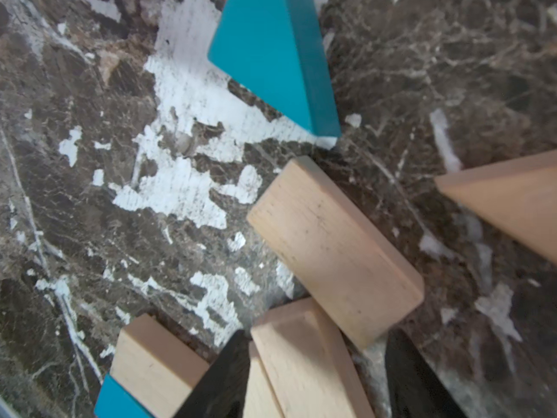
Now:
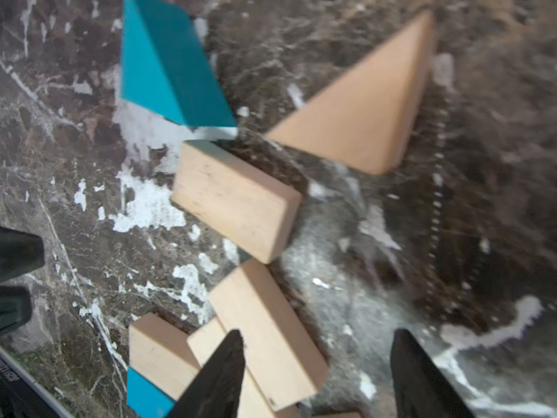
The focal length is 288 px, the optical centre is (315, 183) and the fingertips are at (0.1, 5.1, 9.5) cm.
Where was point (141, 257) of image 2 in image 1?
[147, 247]
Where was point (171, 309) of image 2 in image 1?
[178, 317]
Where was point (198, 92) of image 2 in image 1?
[319, 86]
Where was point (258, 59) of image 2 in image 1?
[397, 62]
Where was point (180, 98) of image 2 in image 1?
[309, 94]
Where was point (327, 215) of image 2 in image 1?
[435, 276]
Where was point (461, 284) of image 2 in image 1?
out of view
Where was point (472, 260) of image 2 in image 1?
out of view
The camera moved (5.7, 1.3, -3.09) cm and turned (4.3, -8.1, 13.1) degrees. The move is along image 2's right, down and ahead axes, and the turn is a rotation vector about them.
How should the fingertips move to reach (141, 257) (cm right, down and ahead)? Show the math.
In image 1: (147, 247)
Lens distortion: small
Corrected for the turn = (147, 247) rotated by (-4.3, 8.1, -13.1) degrees = (214, 296)
Parallax in x = 214 - 141 = 73 px
Pixels from centre = 214 - 315 = -101 px
Depth = (focal length * move right - pixels from centre * move ahead) / parallax = (288 * 5.7 - (-101) * (-3.09)) / 73 = (1641.6 - 312.09) / 73 = 1329.51 / 73 = 18.2 cm
Right of the camera: about -11.0 cm
Down from the camera: about 4.4 cm
Offset = (right, down, depth) - fingertips = (-11.0, 4.4, 18.2) - (0.1, 5.1, 9.5) = (-11.1, -0.7, 8.7) cm
Between the fingers? no
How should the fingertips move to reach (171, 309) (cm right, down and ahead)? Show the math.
In image 1: (178, 317)
Lens distortion: small
Corrected for the turn = (178, 317) rotated by (-4.3, 8.1, -13.1) degrees = (256, 360)
Parallax in x = 256 - 171 = 85 px
Pixels from centre = 256 - 315 = -59 px
Depth = (focal length * move right - pixels from centre * move ahead) / parallax = (288 * 5.7 - (-59) * (-3.09)) / 85 = (1641.6 - 182.31) / 85 = 1459.29 / 85 = 17.2 cm
Right of the camera: about -8.6 cm
Down from the camera: about 7.0 cm
Offset = (right, down, depth) - fingertips = (-8.6, 7.0, 17.2) - (0.1, 5.1, 9.5) = (-8.7, 1.9, 7.7) cm
Between the fingers? no
